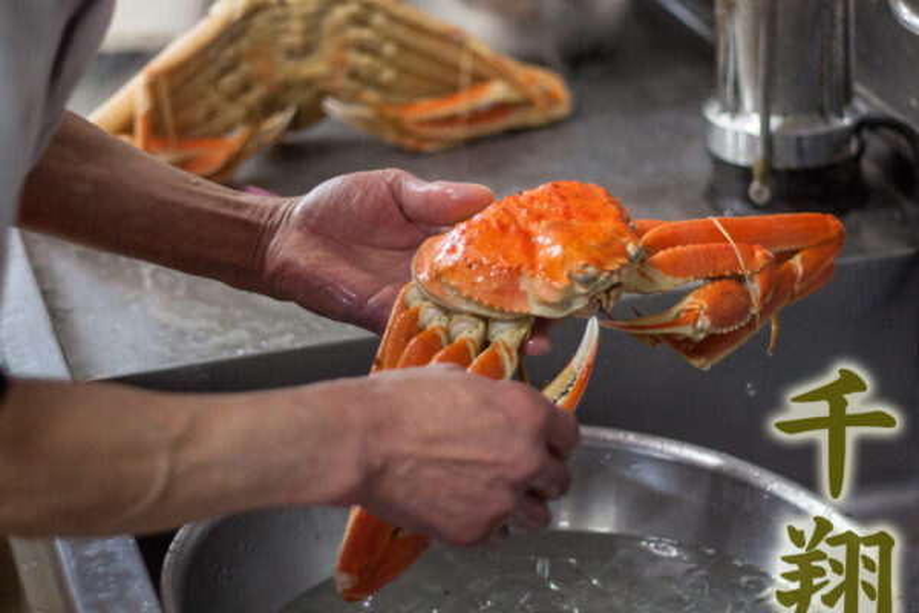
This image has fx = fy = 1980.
### Could you estimate how far the crab shell at x=532, y=255 is from the camera? Measure in cm. Answer in a sentence.
The camera is 100.7 cm from the crab shell at x=532, y=255.

